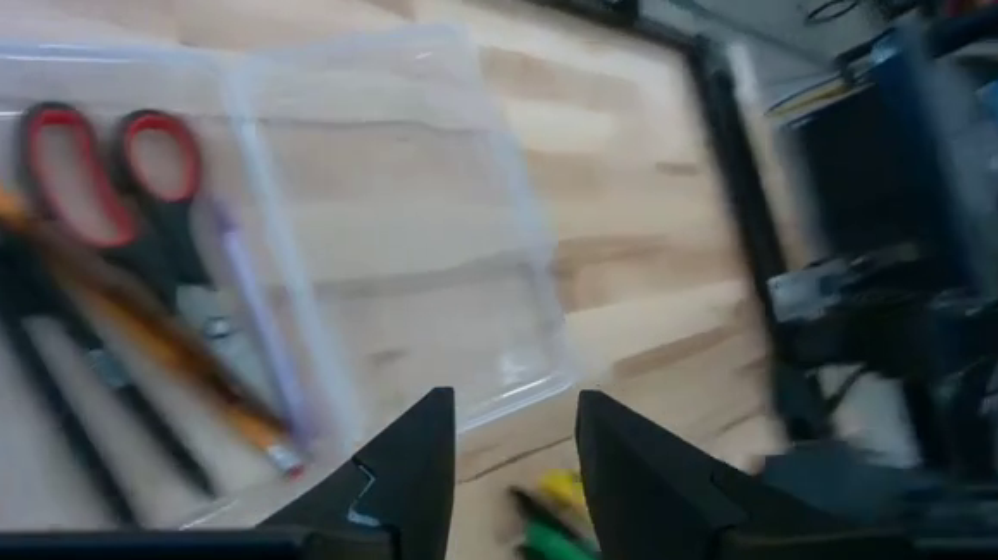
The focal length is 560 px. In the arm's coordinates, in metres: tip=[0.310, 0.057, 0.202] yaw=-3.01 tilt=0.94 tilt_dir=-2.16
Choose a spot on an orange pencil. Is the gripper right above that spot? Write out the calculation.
Orange pencil: pixel (137, 328)
Where the gripper would land: (198, 456)
Gap right in the image: about -0.033 m
Gap up in the image: about 0.054 m
Image right, in the arm's axes = (cos(yaw), sin(yaw)) = (cos(-3.01), sin(-3.01)) = (-0.991, -0.131)
Image up, in the arm's axes = (-sin(yaw), cos(yaw)) = (0.131, -0.991)
Move = gap right * image right + gap up * image up = -0.033 * (-0.991, -0.131) + 0.054 * (0.131, -0.991) = (0.040, -0.049) m
New position = tip + move = (0.310, 0.057) + (0.040, -0.049) = (0.350, 0.008) m
Length of the move = sqrt(0.040^2 + (-0.049)^2) = 0.063 m
Lined up (within 0.02 m)? 0.063 >= 0.02, so no
